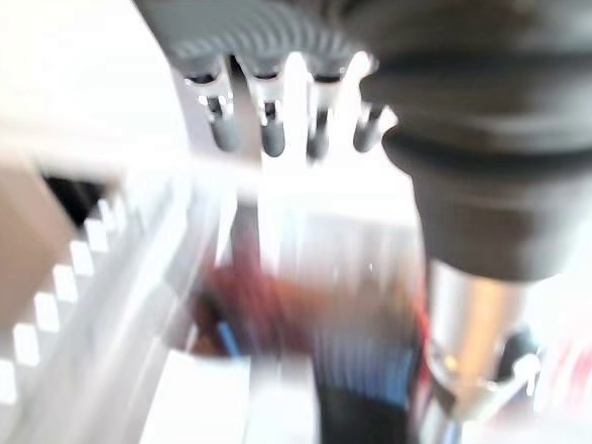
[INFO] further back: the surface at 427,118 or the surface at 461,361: The surface at 461,361.
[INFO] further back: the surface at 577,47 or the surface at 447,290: The surface at 447,290.
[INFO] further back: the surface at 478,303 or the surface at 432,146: The surface at 478,303.
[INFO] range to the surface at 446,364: 12 centimetres.
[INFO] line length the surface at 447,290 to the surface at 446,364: 5 centimetres.
